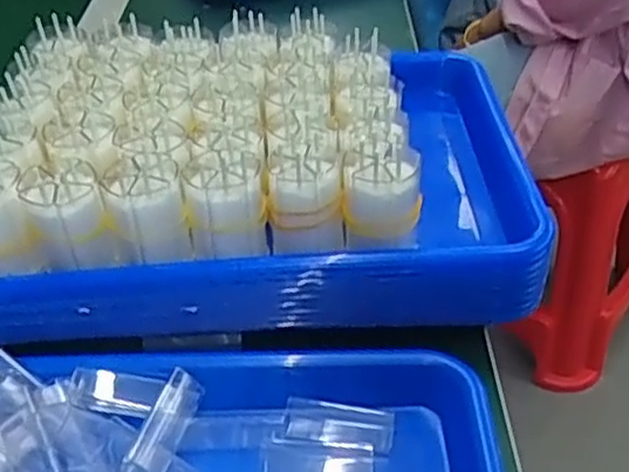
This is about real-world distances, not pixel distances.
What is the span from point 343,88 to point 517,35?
64.3 centimetres

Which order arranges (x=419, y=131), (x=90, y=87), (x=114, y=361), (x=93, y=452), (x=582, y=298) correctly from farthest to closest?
1. (x=582, y=298)
2. (x=419, y=131)
3. (x=90, y=87)
4. (x=114, y=361)
5. (x=93, y=452)

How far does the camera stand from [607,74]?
40.48 inches

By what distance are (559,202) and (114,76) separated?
868mm

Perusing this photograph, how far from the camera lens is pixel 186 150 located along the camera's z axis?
437 mm

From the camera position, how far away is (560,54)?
3.423ft

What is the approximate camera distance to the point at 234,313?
0.417 m

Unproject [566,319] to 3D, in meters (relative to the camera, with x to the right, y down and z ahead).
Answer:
(0.423, 0.140, 1.292)

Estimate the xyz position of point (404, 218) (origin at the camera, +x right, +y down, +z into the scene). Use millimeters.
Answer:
(47, -9, 409)

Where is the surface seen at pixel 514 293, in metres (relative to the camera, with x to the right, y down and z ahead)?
(0.108, 0.031, 0.416)

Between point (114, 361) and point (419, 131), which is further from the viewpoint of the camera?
point (419, 131)

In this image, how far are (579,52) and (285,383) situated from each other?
0.782 meters

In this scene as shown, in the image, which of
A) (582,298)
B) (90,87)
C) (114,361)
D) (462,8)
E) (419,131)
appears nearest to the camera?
(114,361)

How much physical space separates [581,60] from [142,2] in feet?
1.835

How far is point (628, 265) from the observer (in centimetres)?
133.4

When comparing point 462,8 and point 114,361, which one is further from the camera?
point 462,8

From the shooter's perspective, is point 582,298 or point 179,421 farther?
point 582,298

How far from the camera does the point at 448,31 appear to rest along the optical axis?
150.3cm

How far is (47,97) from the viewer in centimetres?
48.2

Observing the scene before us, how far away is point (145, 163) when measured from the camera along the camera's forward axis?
1.354 ft

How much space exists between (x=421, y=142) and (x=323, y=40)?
9.6 centimetres

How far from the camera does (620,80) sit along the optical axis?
1.037 meters

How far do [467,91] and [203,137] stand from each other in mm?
241
